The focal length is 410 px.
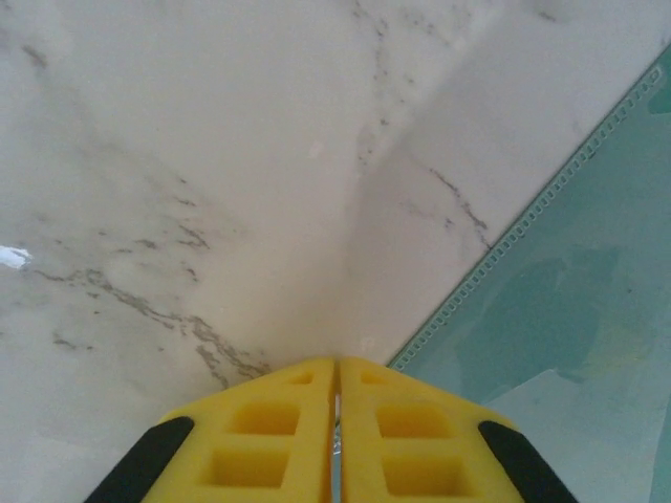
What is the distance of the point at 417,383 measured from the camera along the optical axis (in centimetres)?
7.6

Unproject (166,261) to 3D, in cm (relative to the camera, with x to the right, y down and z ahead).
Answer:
(-2.8, 0.2, 6.9)

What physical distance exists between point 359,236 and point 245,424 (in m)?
0.04

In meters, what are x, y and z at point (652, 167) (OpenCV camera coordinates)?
(0.074, -0.019, 0.095)

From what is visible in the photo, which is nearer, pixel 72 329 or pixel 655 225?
pixel 72 329

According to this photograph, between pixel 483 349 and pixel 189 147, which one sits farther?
pixel 483 349

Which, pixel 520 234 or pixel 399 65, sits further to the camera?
pixel 520 234

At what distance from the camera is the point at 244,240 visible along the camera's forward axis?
0.07 metres

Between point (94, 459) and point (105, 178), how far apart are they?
5.8 cm

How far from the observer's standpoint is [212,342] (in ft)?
0.26

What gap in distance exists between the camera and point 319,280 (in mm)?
80

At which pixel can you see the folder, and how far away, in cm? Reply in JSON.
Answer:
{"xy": [587, 305], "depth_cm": 10.8}

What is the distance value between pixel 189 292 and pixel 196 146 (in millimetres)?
26

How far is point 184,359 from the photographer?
0.256ft

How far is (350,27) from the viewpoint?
62 millimetres

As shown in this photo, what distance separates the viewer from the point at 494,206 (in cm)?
8.5

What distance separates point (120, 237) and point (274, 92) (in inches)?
1.31

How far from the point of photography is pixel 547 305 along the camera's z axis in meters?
0.10
